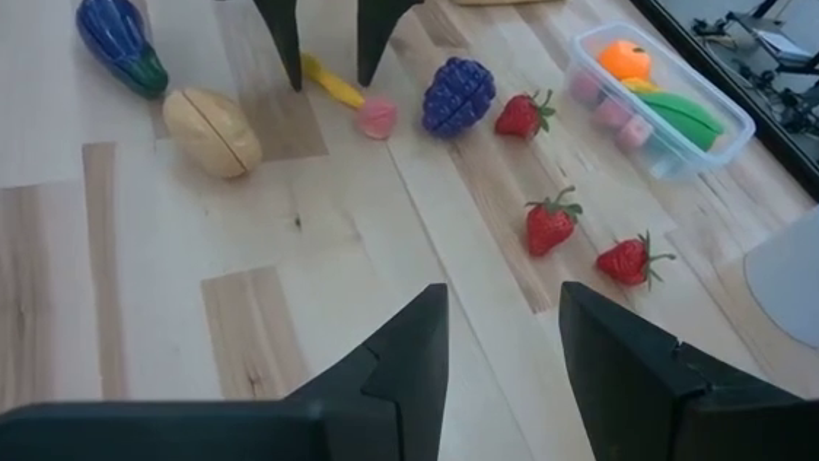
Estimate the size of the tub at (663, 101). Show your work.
Real span ≈ 16.8 cm
Edge pixels: (576, 36), (723, 165)
Span in pixels = √((723 − 576)² + (165 − 36)²) = 196 px
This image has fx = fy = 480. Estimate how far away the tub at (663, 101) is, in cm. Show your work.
Depth = focal length × real span / span in pixels = 480 × 16.8 / 196 = 41.1 cm
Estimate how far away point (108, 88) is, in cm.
29.2
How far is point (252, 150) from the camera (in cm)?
27.0
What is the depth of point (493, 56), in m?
0.459
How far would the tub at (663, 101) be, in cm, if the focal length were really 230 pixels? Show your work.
Depth = focal length × real span / span in pixels = 230 × 16.8 / 196 = 19.7 cm
